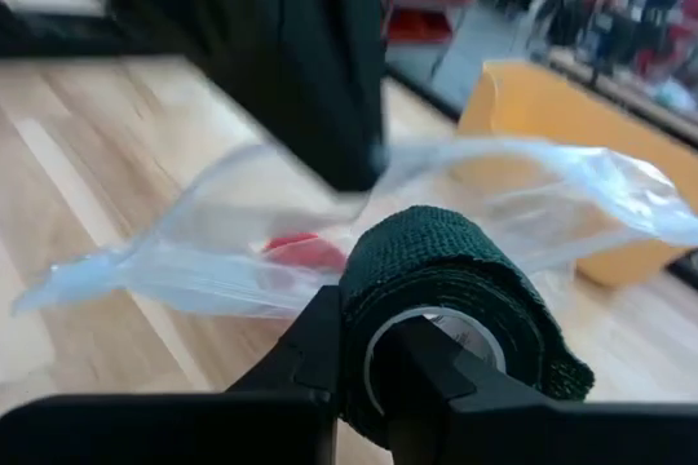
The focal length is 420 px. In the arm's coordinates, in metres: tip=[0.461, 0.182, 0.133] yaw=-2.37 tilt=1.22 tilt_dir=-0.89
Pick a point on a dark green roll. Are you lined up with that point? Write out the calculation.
Dark green roll: at (425, 262)
Where the gripper would land if it went straight down: (360, 306)
Gap right in the image ≈ 0.004 m
Gap up in the image ≈ -0.008 m (measured in the arm's xy plane; from this camera angle, the point appears above the landing spot)
Image right, in the arm's axes = (cos(yaw), sin(yaw)) = (cos(-2.37), sin(-2.37)) = (-0.717, -0.697)
Image up, in the arm's axes = (-sin(yaw), cos(yaw)) = (0.697, -0.717)
Move = gap right × image right + gap up × image up = 0.004 × (-0.717, -0.697) + (-0.008) × (0.697, -0.717) = (-0.008, 0.003) m
New position = tip + move = (0.461, 0.182) + (-0.008, 0.003) = (0.453, 0.185) m
Distance to move = √((-0.008)² + 0.003²) = 0.009 m
Lined up (within 0.02 m)? 0.009 < 0.02, so yes
